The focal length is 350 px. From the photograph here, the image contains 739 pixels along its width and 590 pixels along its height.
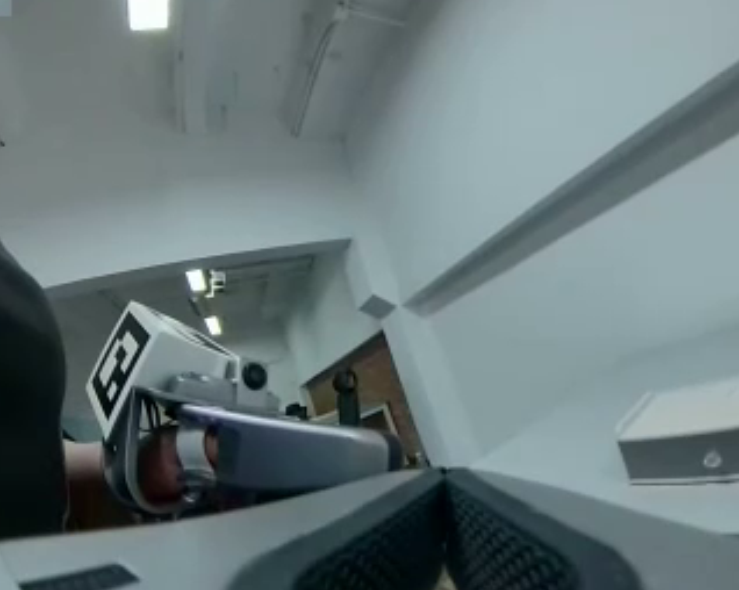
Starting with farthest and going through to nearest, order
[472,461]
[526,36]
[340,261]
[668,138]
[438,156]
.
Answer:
1. [340,261]
2. [472,461]
3. [438,156]
4. [526,36]
5. [668,138]

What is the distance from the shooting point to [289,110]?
2817mm

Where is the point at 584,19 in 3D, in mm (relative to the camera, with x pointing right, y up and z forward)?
(745, 1048, 940)

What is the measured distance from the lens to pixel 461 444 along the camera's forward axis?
97.13 inches

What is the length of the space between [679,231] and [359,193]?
2.439 metres

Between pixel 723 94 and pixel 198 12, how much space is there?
252.2 cm

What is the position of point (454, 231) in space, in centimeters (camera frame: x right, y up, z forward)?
(47.1, 36.4, 191.7)

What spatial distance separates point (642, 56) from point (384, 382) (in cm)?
352.0

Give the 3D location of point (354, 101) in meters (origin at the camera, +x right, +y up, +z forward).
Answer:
(-0.169, 1.568, 2.673)

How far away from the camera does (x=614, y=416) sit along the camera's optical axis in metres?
0.601

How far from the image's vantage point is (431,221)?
2108 millimetres

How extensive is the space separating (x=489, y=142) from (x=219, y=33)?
189.0 cm

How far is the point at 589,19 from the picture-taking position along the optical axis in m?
0.924

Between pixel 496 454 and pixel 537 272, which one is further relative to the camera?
pixel 537 272

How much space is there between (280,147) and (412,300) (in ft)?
5.543

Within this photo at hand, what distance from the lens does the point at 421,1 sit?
1752 millimetres

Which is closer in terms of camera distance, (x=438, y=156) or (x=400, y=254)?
(x=438, y=156)

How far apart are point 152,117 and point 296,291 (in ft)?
11.802

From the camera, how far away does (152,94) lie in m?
2.361

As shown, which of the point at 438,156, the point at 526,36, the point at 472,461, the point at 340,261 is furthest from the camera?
the point at 340,261

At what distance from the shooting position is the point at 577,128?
43.21 inches

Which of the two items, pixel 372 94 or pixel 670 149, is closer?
pixel 670 149

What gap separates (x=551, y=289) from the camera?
1.536m
